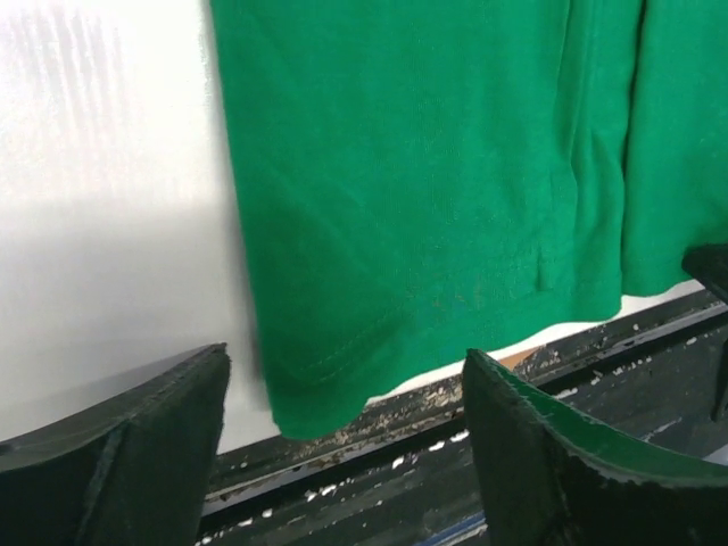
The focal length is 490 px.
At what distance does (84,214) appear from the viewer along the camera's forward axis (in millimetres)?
121

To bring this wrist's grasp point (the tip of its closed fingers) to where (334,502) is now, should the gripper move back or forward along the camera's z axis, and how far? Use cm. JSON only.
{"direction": "forward", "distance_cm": 5.3}

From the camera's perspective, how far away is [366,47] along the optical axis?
0.136 meters

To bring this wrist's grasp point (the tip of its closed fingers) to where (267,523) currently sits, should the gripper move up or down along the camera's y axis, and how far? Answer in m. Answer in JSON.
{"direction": "down", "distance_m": 0.071}

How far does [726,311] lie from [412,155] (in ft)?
0.953

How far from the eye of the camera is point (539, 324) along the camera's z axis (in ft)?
0.691

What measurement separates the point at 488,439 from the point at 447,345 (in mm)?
74

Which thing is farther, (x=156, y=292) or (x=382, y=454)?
(x=382, y=454)

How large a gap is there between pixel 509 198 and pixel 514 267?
0.029m

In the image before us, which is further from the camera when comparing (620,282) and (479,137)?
(620,282)

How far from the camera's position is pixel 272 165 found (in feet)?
0.440

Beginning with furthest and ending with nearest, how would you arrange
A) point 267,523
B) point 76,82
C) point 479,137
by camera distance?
point 267,523, point 479,137, point 76,82

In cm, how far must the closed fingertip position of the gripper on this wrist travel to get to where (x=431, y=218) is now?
5.5

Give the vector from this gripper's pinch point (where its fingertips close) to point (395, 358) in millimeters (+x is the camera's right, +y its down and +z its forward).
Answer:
(17, 6, 29)

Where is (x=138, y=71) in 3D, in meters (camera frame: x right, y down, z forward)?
(-0.053, -0.047, 0.115)

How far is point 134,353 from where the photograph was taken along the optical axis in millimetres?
139

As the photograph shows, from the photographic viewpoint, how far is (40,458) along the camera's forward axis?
2.71 inches

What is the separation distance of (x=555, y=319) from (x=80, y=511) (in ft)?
0.628

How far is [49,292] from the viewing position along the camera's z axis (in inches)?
4.84

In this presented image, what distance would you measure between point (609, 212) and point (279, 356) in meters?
0.148

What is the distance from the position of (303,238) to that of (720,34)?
0.196 meters

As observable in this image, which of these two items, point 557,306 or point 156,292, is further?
point 557,306

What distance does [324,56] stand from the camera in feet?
0.431

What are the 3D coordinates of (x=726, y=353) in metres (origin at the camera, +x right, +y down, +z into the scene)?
(0.250, 0.055, 0.329)

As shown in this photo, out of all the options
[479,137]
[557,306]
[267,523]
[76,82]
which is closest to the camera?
[76,82]

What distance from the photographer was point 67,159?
115 millimetres

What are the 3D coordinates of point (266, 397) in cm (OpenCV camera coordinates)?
(-3.3, 4.2, 16.5)
